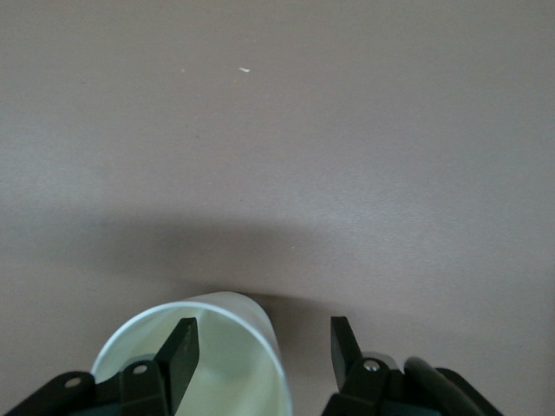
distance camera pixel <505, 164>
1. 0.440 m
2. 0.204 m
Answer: 2
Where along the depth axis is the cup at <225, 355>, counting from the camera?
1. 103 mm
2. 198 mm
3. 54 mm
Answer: 2
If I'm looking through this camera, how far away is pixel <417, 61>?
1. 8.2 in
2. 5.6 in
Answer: 1
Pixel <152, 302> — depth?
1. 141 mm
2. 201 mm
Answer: 2
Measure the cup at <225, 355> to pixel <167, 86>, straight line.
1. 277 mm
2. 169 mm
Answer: 2
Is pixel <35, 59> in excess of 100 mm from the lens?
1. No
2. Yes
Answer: 2
